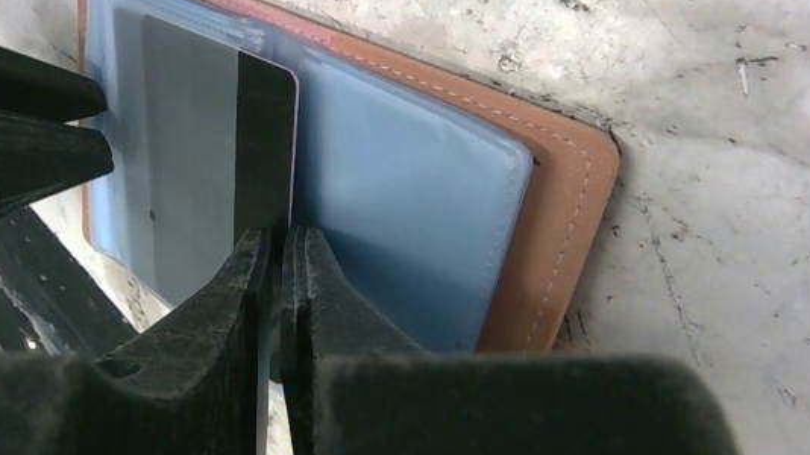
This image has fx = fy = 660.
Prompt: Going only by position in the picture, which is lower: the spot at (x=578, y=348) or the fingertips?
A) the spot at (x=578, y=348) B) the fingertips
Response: A)

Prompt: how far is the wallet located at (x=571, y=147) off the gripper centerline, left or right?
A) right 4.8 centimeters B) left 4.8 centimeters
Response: A)

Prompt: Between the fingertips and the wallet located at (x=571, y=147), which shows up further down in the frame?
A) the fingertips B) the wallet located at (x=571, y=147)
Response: A)

